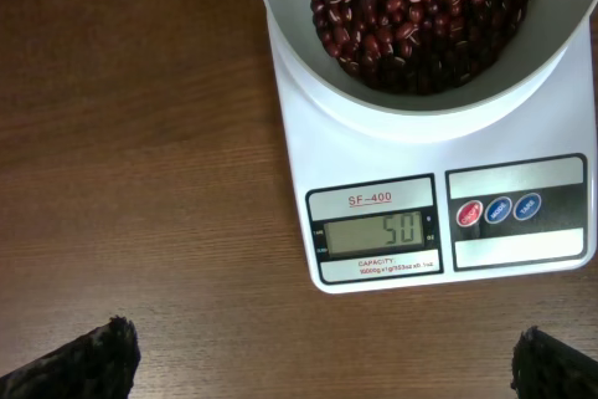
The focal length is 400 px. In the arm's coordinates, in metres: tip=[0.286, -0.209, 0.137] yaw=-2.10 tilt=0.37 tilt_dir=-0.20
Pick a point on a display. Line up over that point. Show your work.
Display: pixel (377, 234)
Going straight down, the gripper lands at: (359, 242)
Error right in the image ≈ 0.010 m
Error up in the image ≈ 0.005 m
Image right, in the arm's axes = (cos(yaw), sin(yaw)) = (cos(-2.10), sin(-2.10)) = (-0.505, -0.863)
Image up, in the arm's axes = (-sin(yaw), cos(yaw)) = (0.863, -0.505)
Move = error right * image right + error up * image up = 0.010 * (-0.505, -0.863) + 0.005 * (0.863, -0.505) = (-0.001, -0.011) m
Target = tip + move = (0.286, -0.209) + (-0.001, -0.011) = (0.285, -0.220) m
Distance to move = sqrt((-0.001)^2 + (-0.011)^2) = 0.011 m
Lined up already (within 0.02 m)? 0.011 < 0.02, so yes
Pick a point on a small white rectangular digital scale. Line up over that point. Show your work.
Small white rectangular digital scale: pixel (463, 209)
Going straight down, the gripper lands at: (359, 242)
Error right in the image ≈ 0.054 m
Error up in the image ≈ 0.020 m
Image right, in the arm's axes = (cos(yaw), sin(yaw)) = (cos(-2.10), sin(-2.10)) = (-0.505, -0.863)
Image up, in the arm's axes = (-sin(yaw), cos(yaw)) = (0.863, -0.505)
Move = error right * image right + error up * image up = 0.054 * (-0.505, -0.863) + 0.020 * (0.863, -0.505) = (-0.010, -0.057) m
Target = tip + move = (0.286, -0.209) + (-0.010, -0.057) = (0.276, -0.266) m
Distance to move = sqrt((-0.010)^2 + (-0.057)^2) = 0.058 m
Lined up already (within 0.02 m)? 0.058 >= 0.02, so no
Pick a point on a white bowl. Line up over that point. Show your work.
White bowl: pixel (519, 73)
Going straight down, the gripper lands at: (359, 242)
Error right in the image ≈ 0.061 m
Error up in the image ≈ 0.076 m
Image right, in the arm's axes = (cos(yaw), sin(yaw)) = (cos(-2.10), sin(-2.10)) = (-0.505, -0.863)
Image up, in the arm's axes = (-sin(yaw), cos(yaw)) = (0.863, -0.505)
Move = error right * image right + error up * image up = 0.061 * (-0.505, -0.863) + 0.076 * (0.863, -0.505) = (0.035, -0.091) m
Target = tip + move = (0.286, -0.209) + (0.035, -0.091) = (0.321, -0.300) m
Distance to move = sqrt(0.035^2 + (-0.091)^2) = 0.097 m
Lined up already (within 0.02 m)? 0.097 >= 0.02, so no
